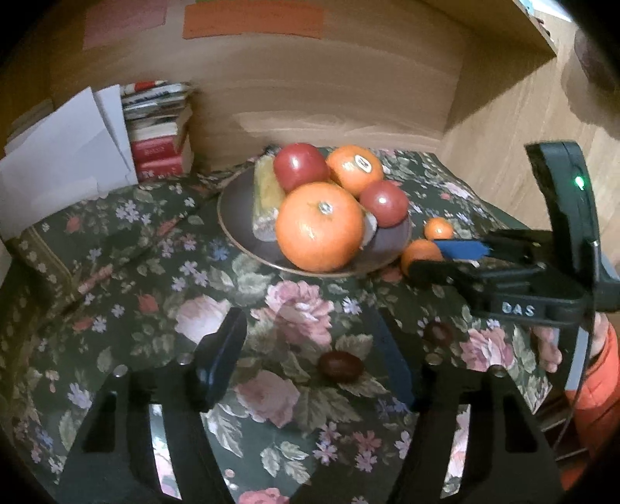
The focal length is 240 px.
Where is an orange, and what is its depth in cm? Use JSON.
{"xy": [319, 225], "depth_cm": 14.7}
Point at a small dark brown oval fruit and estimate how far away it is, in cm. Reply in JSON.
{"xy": [339, 366], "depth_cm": 12.4}
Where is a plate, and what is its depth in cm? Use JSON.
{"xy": [235, 203], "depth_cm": 22.6}
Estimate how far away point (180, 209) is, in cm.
21.5
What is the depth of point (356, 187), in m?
0.237
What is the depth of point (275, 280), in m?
0.182
